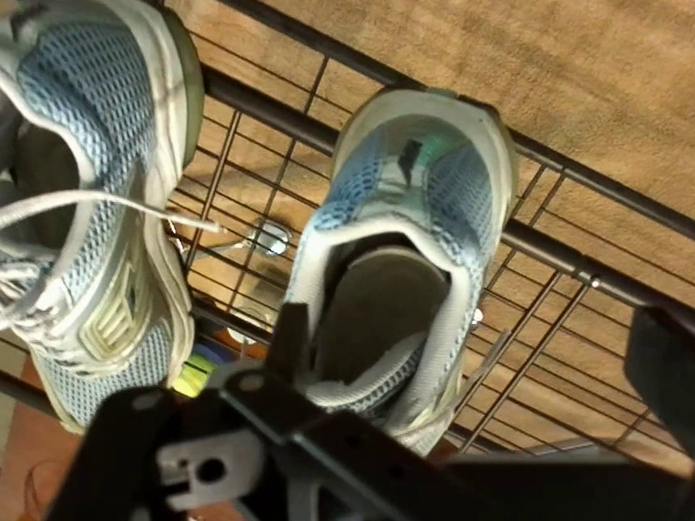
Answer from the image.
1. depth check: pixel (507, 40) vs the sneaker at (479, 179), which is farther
Pixel (507, 40)
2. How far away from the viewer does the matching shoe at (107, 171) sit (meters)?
About 0.245 m
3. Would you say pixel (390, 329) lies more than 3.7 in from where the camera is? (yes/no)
Yes
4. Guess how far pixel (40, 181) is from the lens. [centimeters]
About 29.2 cm
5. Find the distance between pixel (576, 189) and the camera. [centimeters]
About 59.8 cm
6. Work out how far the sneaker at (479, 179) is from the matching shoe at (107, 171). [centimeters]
About 15.0 cm
